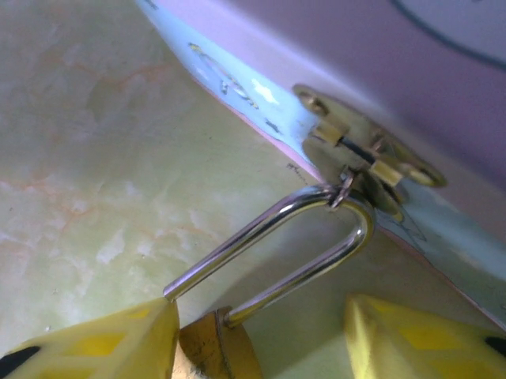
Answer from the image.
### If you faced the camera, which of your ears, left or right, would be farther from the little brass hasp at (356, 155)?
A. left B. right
B.

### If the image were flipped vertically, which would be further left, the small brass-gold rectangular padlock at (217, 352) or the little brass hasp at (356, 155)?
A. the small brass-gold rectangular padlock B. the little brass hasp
A.

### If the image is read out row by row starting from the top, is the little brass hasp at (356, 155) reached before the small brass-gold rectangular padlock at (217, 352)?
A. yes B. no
A.

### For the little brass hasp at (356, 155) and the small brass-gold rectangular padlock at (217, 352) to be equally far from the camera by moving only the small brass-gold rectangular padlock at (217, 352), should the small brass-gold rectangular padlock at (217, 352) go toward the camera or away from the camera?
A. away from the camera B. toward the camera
B.

